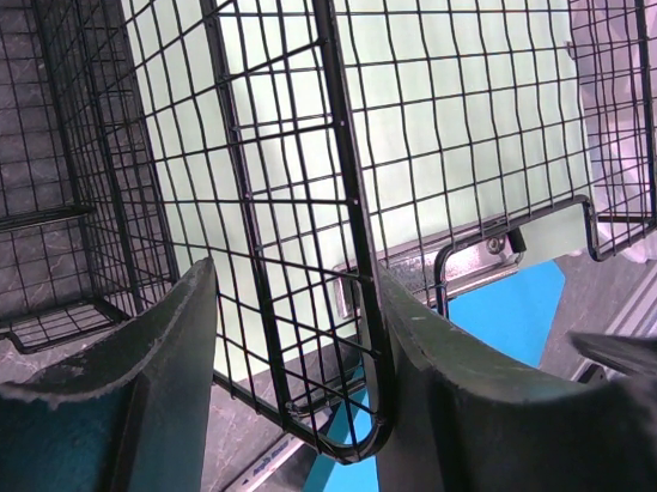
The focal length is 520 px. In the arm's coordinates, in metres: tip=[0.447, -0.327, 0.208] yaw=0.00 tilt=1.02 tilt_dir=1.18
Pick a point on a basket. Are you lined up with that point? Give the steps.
Basket: pixel (394, 93)
Going straight down, the gripper lands at: (126, 245)
Gap right in the image ≈ 0.070 m
Gap up in the image ≈ 0.067 m
Image right, in the arm's axes = (cos(yaw), sin(yaw)) = (cos(0.00), sin(0.00)) = (1.000, 0.000)
Image up, in the arm's axes = (-sin(yaw), cos(yaw)) = (0.000, 1.000)
Move = gap right · image right + gap up · image up = 0.070 · (1.000, 0.000) + 0.067 · (0.000, 1.000) = (0.070, 0.067) m
Goal = tip + move = (0.447, -0.327) + (0.070, 0.067) = (0.517, -0.260) m
Distance to move = √(0.070² + 0.067²) = 0.097 m
Lined up (within 0.02 m)? 0.097 ≥ 0.02, so no
